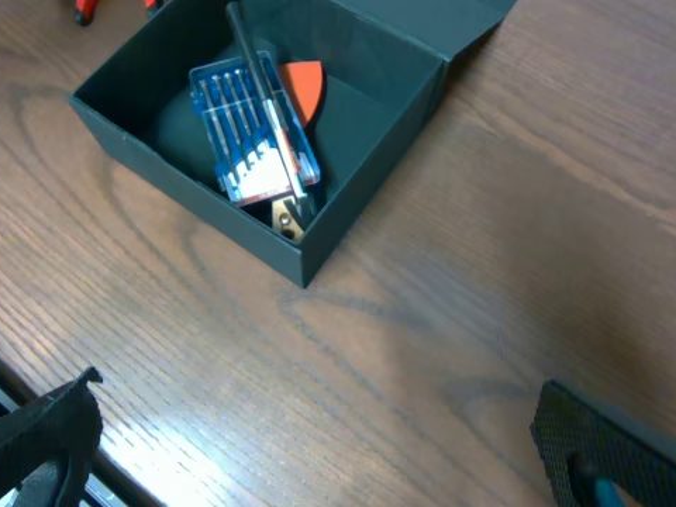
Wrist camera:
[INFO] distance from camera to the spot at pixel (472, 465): 30.7 centimetres.
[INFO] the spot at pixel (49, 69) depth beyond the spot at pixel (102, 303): 7.2 centimetres.
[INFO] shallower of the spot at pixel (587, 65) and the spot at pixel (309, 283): The spot at pixel (309, 283).
